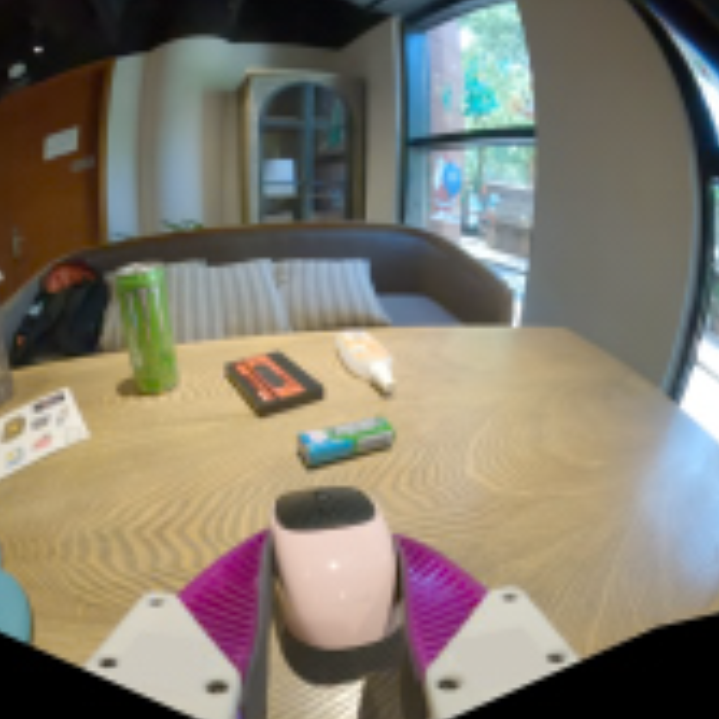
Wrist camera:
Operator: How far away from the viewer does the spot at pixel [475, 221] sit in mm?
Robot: 1815 mm
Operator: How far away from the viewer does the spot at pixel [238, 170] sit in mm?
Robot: 2362 mm
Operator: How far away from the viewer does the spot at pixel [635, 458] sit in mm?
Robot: 340 mm
